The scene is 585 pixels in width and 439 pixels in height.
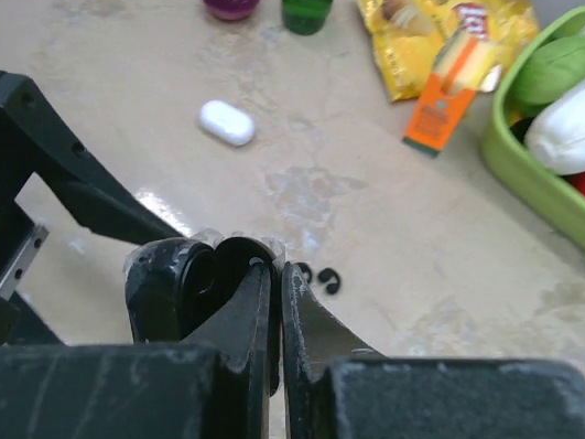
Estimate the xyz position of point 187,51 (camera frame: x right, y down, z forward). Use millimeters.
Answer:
(-132, -212, 541)

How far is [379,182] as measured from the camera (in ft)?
1.638

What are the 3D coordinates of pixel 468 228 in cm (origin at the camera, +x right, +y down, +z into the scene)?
(19.7, 1.0, 48.9)

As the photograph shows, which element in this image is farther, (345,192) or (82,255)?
(345,192)

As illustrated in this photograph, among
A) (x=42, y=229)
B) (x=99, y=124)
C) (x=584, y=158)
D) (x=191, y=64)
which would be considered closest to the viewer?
(x=42, y=229)

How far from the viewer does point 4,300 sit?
0.218 meters

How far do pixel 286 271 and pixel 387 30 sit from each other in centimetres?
50.9

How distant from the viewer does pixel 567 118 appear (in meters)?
0.400

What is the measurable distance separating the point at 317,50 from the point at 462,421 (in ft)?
1.906

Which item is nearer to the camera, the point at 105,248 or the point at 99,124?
the point at 105,248

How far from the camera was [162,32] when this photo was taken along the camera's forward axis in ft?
1.795

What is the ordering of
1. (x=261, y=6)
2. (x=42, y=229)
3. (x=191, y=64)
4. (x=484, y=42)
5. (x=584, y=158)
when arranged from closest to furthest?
(x=42, y=229) < (x=584, y=158) < (x=484, y=42) < (x=191, y=64) < (x=261, y=6)

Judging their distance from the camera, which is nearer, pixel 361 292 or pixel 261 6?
pixel 361 292

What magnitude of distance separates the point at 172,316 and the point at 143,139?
405 mm

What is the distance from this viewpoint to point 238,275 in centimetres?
13.7

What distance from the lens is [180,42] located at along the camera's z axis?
545 millimetres

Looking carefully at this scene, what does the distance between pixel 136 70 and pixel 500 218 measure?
466 millimetres

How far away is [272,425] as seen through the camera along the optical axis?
0.392 m

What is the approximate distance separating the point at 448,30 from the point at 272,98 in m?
0.251

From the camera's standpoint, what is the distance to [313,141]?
51.0 cm

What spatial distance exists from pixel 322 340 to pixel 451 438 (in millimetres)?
52

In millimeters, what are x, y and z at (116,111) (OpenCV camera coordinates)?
(-205, -125, 497)

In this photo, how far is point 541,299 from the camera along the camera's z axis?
1.532ft
